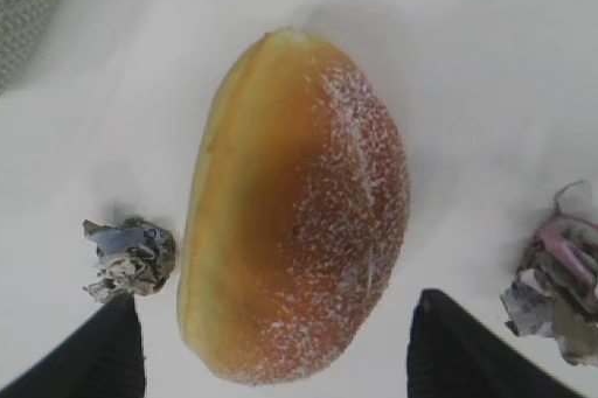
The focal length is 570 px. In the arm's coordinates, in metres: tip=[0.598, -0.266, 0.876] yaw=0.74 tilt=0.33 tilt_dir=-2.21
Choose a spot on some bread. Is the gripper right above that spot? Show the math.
Bread: pixel (296, 204)
Spot straight below the gripper: (301, 248)
Error right in the picture ≈ -0.003 m
Error up in the picture ≈ 0.010 m
Picture right, in the arm's axes = (cos(yaw), sin(yaw)) = (cos(0.74), sin(0.74)) = (0.738, 0.674)
Picture up, in the arm's axes = (-sin(yaw), cos(yaw)) = (-0.674, 0.738)
Move = error right × picture right + error up × picture up = -0.003 × (0.738, 0.674) + 0.010 × (-0.674, 0.738) = (-0.009, 0.005) m
Goal = tip + move = (0.598, -0.266) + (-0.009, 0.005) = (0.589, -0.261) m
Distance to move = √((-0.009)² + 0.005²) = 0.010 m
Lined up (within 0.02 m)? 0.010 < 0.02, so yes
